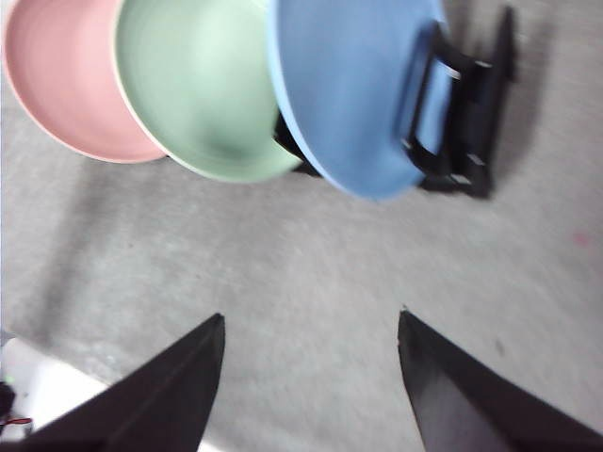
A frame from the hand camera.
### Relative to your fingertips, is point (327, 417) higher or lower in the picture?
lower

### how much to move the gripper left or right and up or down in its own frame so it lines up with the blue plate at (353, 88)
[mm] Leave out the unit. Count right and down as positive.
[33, -52]

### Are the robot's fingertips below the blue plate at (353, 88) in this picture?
yes

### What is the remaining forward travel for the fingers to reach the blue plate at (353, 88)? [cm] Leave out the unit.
23.1

